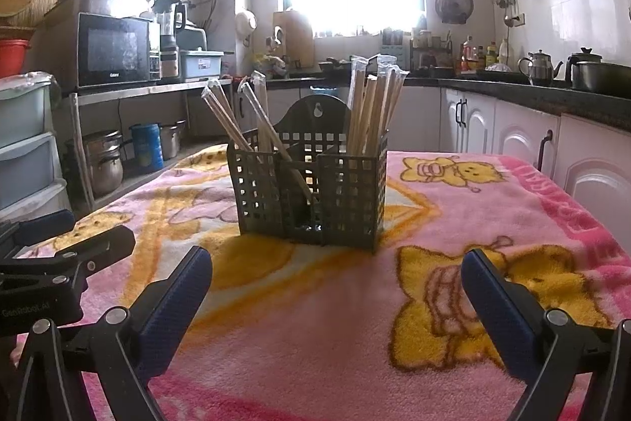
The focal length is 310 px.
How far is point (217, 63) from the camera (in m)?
1.707
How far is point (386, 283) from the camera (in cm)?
27.1
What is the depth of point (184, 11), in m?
1.254
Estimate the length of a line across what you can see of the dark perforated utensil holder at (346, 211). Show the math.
Physical span: about 17.9 cm
Edges: (298, 241), (315, 95)
Span in the image = sqrt((315 - 298)^2 + (241 - 95)^2) = 147 px
